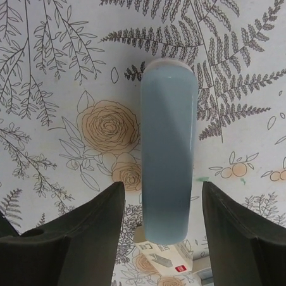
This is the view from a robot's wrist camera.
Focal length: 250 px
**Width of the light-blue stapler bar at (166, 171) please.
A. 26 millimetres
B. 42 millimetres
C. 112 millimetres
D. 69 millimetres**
A

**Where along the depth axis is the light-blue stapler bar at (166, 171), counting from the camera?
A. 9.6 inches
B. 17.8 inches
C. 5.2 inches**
C

